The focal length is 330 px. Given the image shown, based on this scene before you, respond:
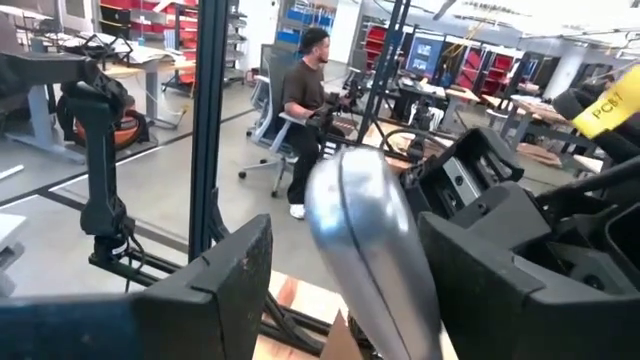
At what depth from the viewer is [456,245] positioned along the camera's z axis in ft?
0.264

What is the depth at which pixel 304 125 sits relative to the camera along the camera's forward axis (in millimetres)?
2339

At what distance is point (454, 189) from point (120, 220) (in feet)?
2.311

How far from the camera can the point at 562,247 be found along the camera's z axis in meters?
0.150

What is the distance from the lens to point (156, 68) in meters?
3.094

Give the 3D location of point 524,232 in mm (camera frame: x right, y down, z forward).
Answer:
(92, 25, 143)

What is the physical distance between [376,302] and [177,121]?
401.6cm

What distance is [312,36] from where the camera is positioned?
2318 mm

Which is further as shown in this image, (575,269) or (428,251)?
(575,269)

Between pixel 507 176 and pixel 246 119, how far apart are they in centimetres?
444.9

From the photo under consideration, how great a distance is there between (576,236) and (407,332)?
119 mm

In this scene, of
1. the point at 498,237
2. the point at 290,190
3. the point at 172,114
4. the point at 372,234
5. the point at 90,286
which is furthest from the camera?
the point at 172,114

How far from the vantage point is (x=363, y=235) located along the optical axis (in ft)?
0.266

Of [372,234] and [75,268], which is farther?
[75,268]

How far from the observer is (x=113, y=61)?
2710 mm

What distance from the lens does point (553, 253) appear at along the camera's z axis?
0.148 metres

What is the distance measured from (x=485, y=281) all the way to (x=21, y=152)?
3417 millimetres

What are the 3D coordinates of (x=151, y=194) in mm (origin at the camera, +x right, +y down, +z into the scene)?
(-1241, 130, 2382)

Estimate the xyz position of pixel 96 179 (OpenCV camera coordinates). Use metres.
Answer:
(-0.429, 0.005, 0.617)

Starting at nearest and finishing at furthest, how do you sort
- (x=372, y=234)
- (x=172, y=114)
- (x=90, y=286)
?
1. (x=372, y=234)
2. (x=90, y=286)
3. (x=172, y=114)

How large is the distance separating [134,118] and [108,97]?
2697 mm

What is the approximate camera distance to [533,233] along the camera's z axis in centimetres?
14.1

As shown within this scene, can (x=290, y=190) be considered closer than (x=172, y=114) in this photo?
Yes
